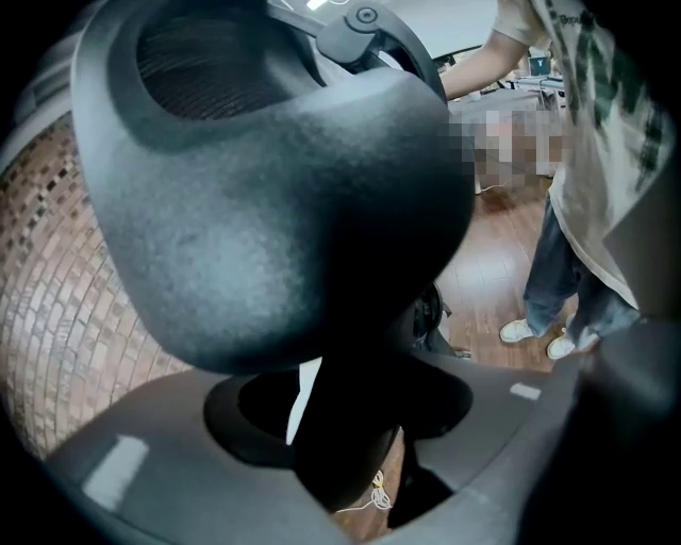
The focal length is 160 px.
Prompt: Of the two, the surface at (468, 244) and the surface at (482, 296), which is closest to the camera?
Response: The surface at (482, 296)

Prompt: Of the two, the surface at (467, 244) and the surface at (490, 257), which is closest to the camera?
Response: The surface at (490, 257)

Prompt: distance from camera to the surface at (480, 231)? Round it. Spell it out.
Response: Ninety-six centimetres

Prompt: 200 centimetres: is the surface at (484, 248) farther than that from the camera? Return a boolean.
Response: False

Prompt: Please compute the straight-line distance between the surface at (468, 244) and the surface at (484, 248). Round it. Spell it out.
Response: Twelve centimetres

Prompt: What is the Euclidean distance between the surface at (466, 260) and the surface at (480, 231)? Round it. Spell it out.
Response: Twenty-eight centimetres

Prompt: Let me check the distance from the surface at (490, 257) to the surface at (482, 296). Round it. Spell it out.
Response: Twenty-nine centimetres

